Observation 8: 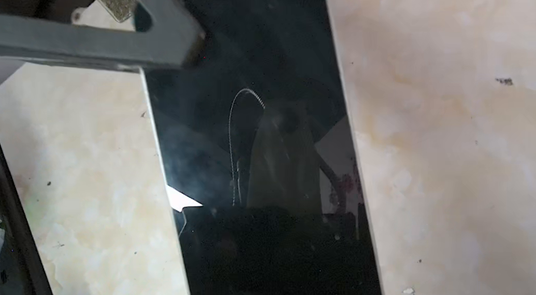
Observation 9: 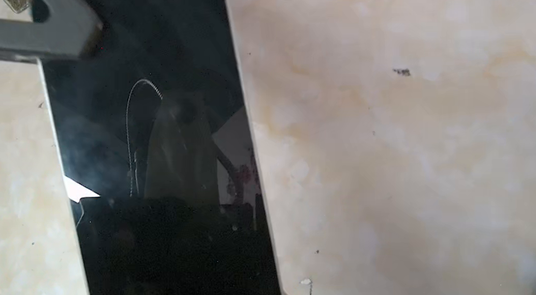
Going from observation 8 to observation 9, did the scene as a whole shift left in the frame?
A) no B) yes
B
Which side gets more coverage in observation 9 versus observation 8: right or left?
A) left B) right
B
